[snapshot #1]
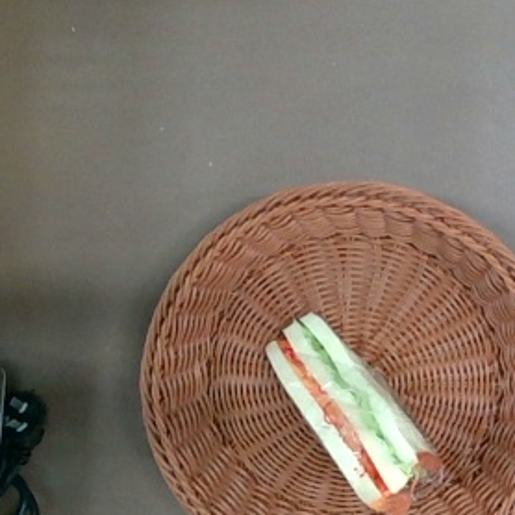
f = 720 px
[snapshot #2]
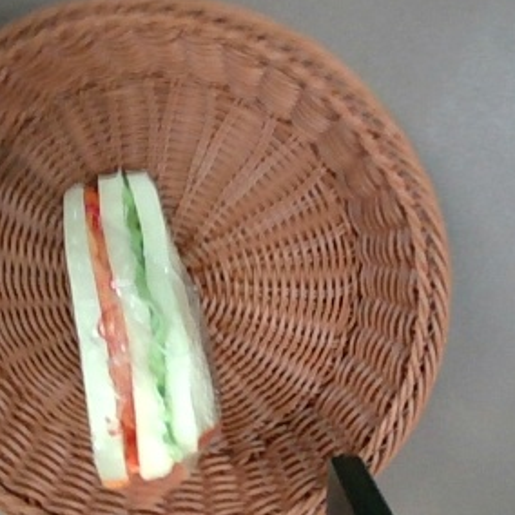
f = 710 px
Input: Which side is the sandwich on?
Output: left
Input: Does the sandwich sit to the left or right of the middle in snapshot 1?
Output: right
